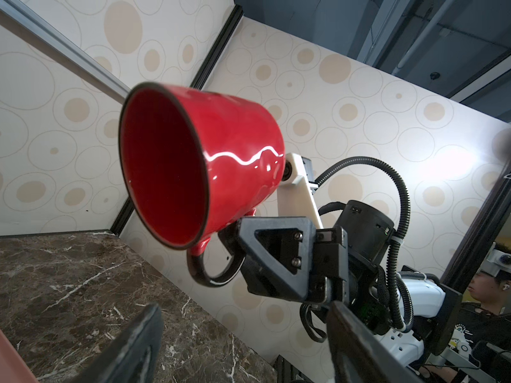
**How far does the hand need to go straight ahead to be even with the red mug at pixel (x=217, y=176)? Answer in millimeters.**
Approx. 35 mm

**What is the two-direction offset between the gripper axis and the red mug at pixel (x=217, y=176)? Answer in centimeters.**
1 cm to the left and 5 cm up

